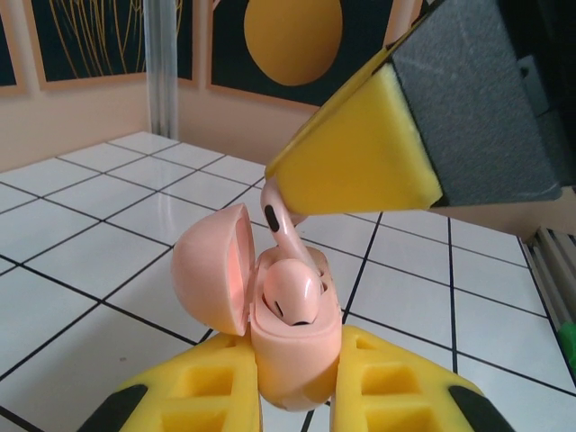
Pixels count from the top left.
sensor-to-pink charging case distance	0.069 metres.
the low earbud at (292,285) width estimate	0.013 metres.
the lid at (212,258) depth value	0.071 metres.
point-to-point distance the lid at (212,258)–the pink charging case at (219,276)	0.004 metres.
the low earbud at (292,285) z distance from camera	0.074 metres.
